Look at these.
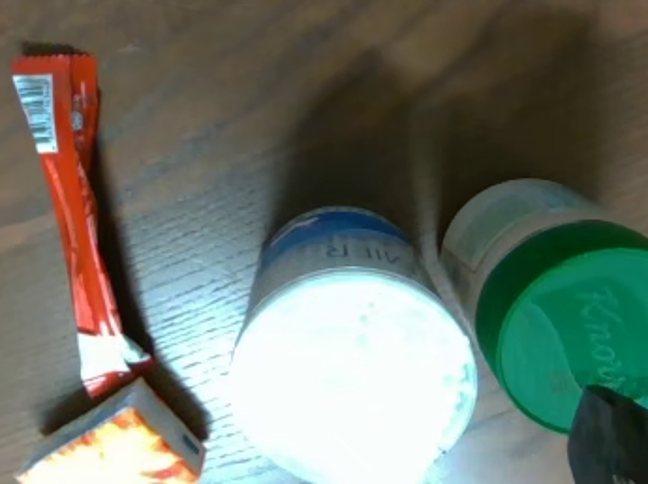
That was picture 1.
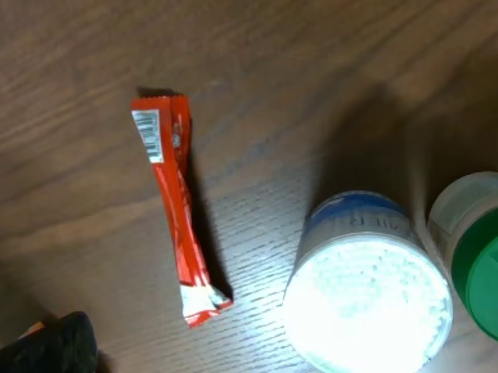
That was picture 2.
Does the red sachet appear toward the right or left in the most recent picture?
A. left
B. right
A
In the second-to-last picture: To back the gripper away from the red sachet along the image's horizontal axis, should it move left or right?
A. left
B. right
B
